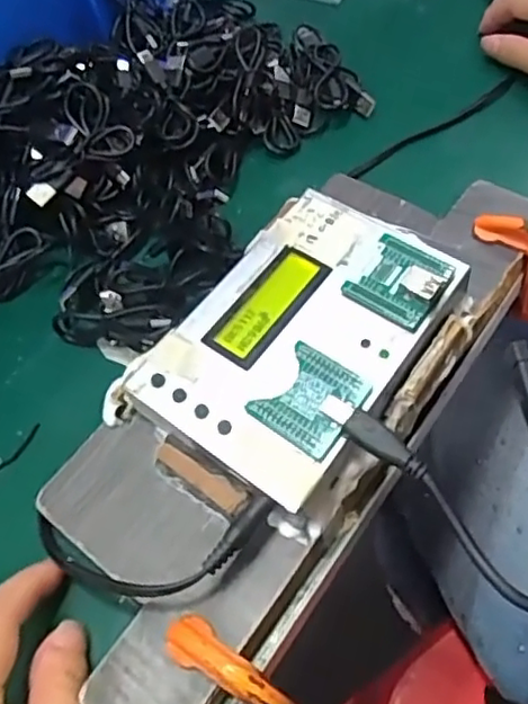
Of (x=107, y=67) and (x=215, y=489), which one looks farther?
(x=107, y=67)

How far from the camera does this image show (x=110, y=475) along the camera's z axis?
0.329 meters

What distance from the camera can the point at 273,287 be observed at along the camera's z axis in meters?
0.332

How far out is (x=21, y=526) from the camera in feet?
1.127

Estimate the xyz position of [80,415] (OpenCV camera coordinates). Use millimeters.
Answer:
(-91, 29, 364)

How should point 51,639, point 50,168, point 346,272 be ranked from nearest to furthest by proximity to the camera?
point 51,639 < point 346,272 < point 50,168

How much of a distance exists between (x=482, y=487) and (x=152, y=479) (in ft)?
0.805

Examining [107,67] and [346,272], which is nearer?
[346,272]

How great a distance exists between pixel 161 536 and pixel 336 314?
0.399 feet

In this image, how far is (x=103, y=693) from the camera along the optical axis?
28.7 cm

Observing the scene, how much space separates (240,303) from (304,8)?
29.8cm

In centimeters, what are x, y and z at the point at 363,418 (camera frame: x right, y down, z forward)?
(4.1, 2.6, 28.7)

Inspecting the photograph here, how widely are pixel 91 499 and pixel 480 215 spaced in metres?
0.240

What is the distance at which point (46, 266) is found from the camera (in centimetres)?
42.3

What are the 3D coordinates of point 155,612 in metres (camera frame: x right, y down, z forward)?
(-0.042, 0.101, 0.297)

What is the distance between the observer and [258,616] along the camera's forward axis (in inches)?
11.47

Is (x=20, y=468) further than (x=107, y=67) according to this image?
No

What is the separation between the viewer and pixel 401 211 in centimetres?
37.8

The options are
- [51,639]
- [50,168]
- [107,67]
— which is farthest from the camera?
[107,67]

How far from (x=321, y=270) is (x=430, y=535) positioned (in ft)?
0.835

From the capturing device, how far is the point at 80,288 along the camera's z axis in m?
0.391

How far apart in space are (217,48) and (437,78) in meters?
0.154

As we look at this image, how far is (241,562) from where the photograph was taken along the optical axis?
0.303m
